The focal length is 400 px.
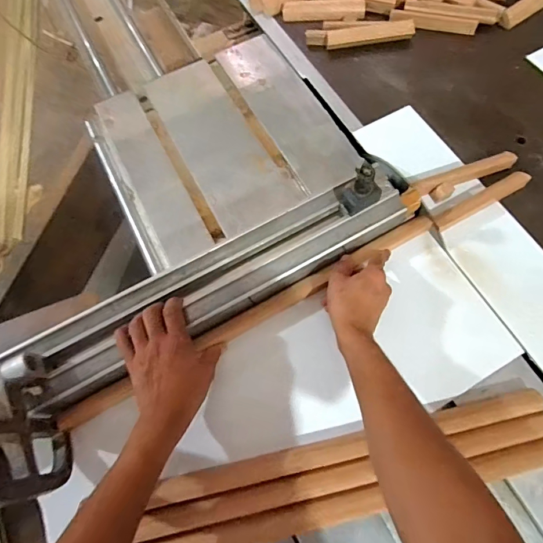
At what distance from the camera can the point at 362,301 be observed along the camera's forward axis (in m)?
0.471

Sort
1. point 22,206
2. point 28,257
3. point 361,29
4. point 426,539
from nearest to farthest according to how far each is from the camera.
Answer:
point 426,539
point 361,29
point 28,257
point 22,206

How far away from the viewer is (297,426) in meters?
0.508

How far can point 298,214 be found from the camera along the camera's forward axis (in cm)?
54.4

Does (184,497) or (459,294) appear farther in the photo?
(459,294)

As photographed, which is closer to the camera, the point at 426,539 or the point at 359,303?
the point at 426,539

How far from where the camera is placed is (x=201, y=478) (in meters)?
0.498

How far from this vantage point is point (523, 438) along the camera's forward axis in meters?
0.468

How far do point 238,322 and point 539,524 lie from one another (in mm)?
417

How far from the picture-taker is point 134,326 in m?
0.481

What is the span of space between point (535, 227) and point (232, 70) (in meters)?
0.590

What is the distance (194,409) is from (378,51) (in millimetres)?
700

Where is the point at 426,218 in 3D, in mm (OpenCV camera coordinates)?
(229, -79, 579)

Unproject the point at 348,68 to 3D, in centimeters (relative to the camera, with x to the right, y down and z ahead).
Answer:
(14.4, -38.0, 72.2)

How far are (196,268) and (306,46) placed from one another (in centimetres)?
49.6

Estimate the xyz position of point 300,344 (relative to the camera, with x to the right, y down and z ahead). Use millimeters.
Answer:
(40, 95, 539)

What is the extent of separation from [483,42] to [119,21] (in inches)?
31.08

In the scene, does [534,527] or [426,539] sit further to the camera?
[534,527]

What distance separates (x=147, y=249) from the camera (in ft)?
2.097

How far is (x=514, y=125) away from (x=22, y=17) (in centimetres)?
239.6

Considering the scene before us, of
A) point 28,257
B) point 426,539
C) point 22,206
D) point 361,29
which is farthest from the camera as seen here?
point 22,206

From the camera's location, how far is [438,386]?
1.716 feet

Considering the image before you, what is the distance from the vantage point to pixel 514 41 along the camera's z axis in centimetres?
71.5
